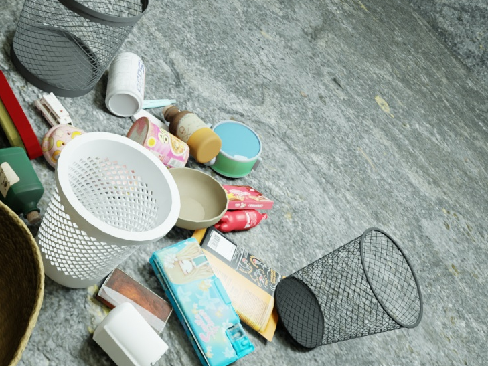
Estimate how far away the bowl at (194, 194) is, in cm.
119.1
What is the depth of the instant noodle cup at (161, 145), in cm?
123.1
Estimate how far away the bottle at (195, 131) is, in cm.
129.9
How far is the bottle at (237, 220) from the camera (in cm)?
126.7
